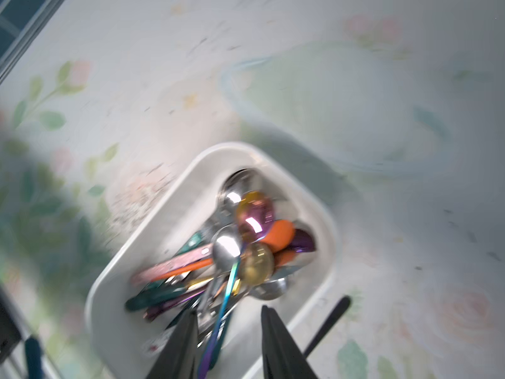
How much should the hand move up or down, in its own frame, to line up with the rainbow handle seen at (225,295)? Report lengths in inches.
down by 4.2 inches

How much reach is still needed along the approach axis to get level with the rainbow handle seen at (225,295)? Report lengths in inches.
3.8 inches

